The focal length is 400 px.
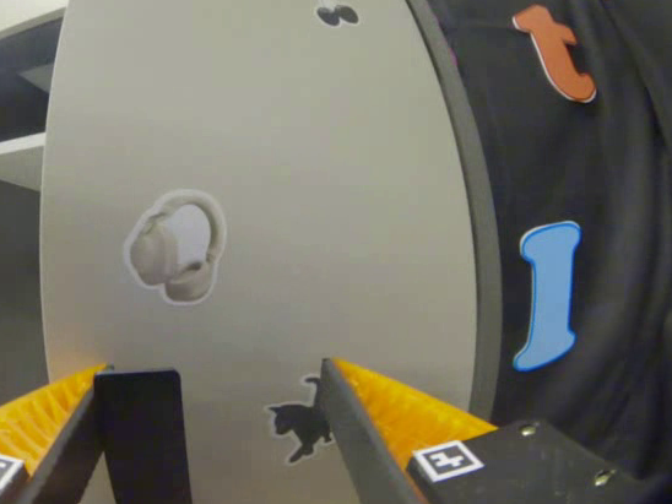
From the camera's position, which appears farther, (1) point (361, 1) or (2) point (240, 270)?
(1) point (361, 1)

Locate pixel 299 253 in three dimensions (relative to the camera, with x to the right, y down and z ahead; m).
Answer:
(-0.016, 0.001, 0.178)

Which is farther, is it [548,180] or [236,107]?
[548,180]

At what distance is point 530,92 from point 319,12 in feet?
1.936

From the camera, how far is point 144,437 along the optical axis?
0.125 meters

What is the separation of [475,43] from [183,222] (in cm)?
70.9

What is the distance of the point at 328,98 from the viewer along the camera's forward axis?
0.628 feet

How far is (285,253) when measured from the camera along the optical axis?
0.174m

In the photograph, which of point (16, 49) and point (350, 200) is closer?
point (350, 200)

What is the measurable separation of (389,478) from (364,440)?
2.4cm

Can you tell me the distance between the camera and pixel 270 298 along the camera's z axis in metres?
0.170

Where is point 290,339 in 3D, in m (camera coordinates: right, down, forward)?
(-0.019, 0.045, 0.174)

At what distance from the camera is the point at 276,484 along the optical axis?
0.167 meters

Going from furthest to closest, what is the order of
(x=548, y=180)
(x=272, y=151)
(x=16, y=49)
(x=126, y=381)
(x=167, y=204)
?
(x=548, y=180), (x=16, y=49), (x=272, y=151), (x=167, y=204), (x=126, y=381)

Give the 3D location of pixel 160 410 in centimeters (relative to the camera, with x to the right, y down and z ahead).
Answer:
(-6.2, 7.2, 12.9)

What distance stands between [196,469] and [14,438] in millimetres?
97

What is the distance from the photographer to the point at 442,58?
24.7cm

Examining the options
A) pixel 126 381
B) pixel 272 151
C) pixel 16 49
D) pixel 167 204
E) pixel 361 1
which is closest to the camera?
pixel 126 381

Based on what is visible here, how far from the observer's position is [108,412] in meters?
0.118

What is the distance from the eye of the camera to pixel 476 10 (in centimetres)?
62.1

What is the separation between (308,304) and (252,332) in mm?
30

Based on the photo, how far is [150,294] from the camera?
14.2 cm

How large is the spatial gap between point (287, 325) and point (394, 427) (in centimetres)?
7.9
